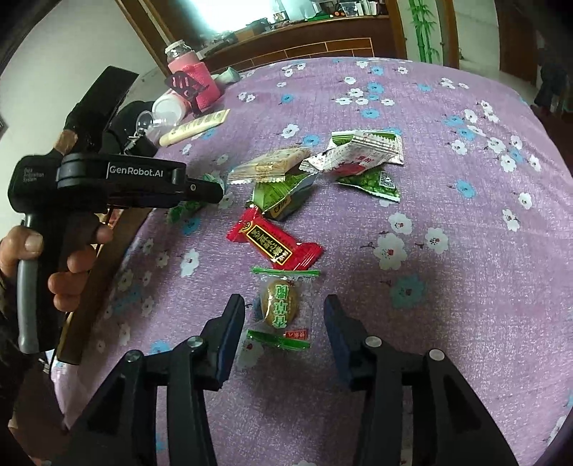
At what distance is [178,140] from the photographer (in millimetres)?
332

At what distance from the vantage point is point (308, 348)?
116 mm

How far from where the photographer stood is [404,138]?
174mm

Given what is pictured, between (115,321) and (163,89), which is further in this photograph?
(163,89)

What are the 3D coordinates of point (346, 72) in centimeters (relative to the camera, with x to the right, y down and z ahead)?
(10.2, -27.6, 27.1)

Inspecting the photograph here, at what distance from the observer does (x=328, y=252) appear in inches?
5.65

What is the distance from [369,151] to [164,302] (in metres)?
0.193

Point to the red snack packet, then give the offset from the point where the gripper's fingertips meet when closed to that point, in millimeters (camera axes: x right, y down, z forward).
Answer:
(274,243), offset (-7, -35, 12)

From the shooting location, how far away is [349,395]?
0.094 m

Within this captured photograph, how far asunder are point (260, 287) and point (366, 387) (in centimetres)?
9.6

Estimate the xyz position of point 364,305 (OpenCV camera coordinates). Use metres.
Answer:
(0.046, 0.037, 0.118)

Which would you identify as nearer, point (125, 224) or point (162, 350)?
point (162, 350)

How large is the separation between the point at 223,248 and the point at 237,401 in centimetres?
11.7

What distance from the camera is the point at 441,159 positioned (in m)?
0.148

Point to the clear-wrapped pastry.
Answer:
(281, 308)

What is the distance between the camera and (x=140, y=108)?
3.289 feet

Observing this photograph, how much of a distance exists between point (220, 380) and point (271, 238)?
0.095 metres

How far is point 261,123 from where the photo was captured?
0.864 ft
